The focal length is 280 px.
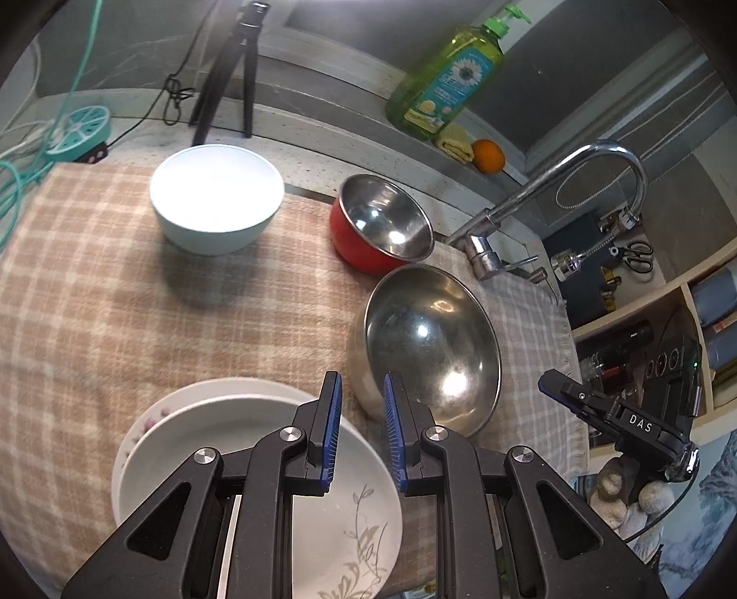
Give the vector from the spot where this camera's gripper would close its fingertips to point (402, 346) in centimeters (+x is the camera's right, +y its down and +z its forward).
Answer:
(3.3, -0.1, 10.5)

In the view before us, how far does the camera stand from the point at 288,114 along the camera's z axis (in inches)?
12.63

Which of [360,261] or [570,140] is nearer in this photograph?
[360,261]

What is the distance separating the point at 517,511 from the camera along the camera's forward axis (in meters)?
0.047

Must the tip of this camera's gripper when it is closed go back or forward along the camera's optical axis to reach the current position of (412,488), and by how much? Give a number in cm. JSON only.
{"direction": "back", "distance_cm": 6.7}

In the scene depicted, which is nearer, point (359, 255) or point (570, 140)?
point (359, 255)

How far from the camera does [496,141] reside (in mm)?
532

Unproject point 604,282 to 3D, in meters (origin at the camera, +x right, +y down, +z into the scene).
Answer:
(0.564, -0.056, 0.486)

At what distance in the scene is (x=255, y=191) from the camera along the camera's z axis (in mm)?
194

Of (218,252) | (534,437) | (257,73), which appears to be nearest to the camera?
(218,252)

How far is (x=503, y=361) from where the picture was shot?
359mm

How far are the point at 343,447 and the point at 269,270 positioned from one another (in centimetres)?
15.9

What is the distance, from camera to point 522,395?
358 mm

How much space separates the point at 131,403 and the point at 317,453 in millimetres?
168

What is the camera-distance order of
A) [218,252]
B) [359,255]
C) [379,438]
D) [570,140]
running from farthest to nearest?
[570,140] > [359,255] > [379,438] > [218,252]

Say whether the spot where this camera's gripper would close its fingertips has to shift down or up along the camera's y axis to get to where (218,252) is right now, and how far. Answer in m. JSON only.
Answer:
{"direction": "up", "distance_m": 0.075}

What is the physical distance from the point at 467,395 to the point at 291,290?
18.3 centimetres

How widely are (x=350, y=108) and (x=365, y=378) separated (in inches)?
14.48

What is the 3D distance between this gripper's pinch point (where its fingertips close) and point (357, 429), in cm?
11.5

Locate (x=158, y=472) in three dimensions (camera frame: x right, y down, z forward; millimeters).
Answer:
(-118, 96, 110)

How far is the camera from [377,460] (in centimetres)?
16.2

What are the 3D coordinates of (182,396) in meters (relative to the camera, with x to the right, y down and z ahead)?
(-0.115, 0.057, 0.146)

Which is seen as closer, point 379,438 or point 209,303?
point 209,303

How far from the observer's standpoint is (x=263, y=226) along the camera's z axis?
0.643 feet

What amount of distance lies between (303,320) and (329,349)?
0.108 feet

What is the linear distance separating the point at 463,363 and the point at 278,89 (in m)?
0.407

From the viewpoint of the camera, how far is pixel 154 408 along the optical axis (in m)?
0.133
